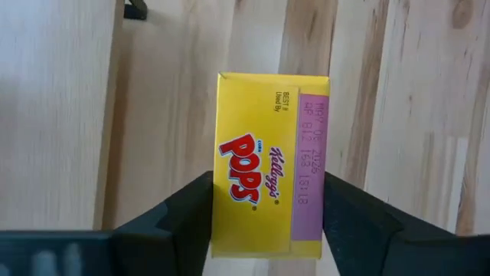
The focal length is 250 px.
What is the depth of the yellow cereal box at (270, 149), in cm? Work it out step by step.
Actual size ≈ 6.8 cm
Opposite edges: (265, 257), (274, 74)
Apparent size = √((274 − 265)² + (257 − 74)²) = 183 px
Depth = focal length × actual size / apparent size = 250 × 6.8 / 183 = 9.3 cm
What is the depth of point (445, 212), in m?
0.221
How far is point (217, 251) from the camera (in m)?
0.092
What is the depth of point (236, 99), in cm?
9.1
